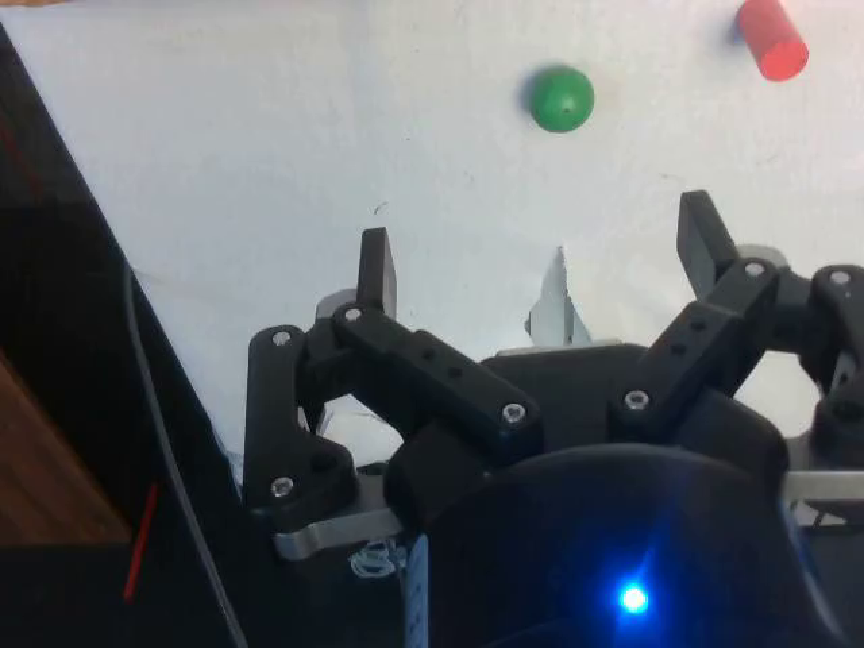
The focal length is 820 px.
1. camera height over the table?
Approximately 520 mm.
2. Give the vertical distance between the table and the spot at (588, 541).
Approximately 468 mm.
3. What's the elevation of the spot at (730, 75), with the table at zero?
Approximately 0 mm.
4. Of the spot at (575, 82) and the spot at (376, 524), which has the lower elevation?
The spot at (575, 82).
